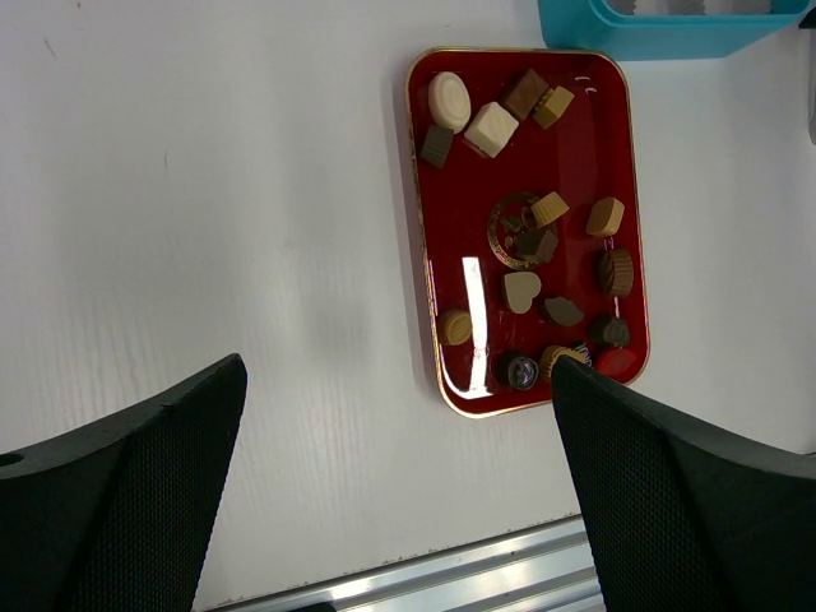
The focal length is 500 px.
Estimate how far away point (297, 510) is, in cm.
31.4
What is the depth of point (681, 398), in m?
0.40
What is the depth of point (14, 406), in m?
0.27
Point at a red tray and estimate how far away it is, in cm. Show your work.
Location: (582, 158)
Edges: (512, 49), (550, 399)
Apparent size = sqrt((550 - 512)^2 + (399 - 49)^2) = 352 px
Physical size ≈ 23.6 cm
Distance from the camera = focal length * physical size / apparent size = 500 * 23.6 / 352 = 33.5 cm
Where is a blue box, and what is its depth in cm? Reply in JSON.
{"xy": [574, 24], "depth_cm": 32.7}
